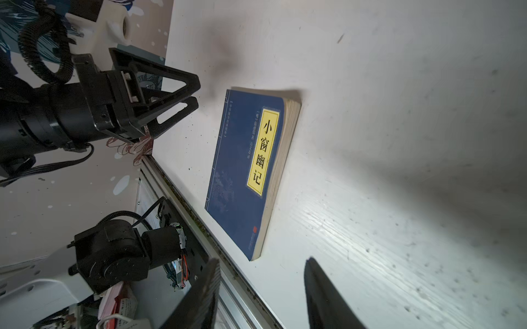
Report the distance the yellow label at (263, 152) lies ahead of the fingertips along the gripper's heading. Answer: around 13.6 centimeters
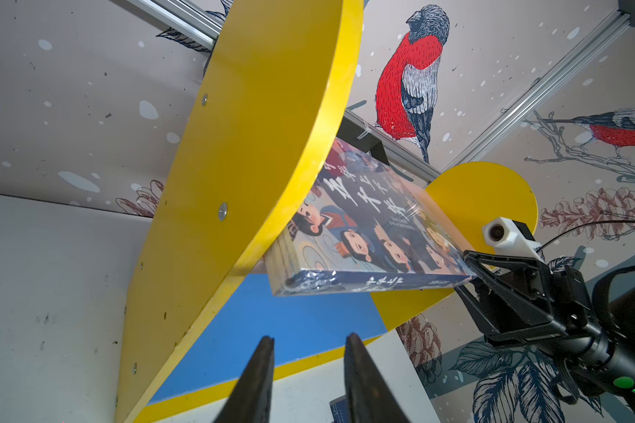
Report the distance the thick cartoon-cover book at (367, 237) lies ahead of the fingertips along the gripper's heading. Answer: around 7.5 centimeters
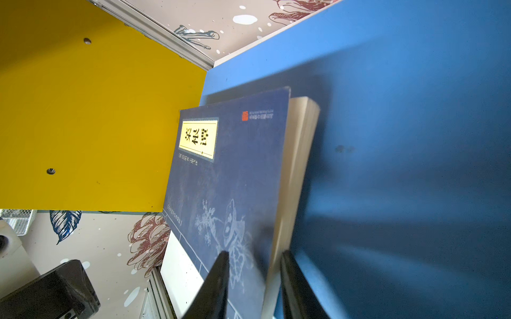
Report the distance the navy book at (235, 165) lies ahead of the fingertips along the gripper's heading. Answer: around 4.3 centimeters
